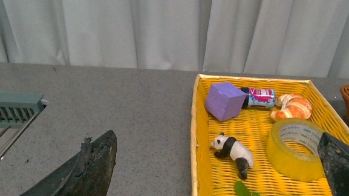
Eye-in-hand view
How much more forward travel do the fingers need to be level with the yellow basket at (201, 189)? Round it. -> about 5 in
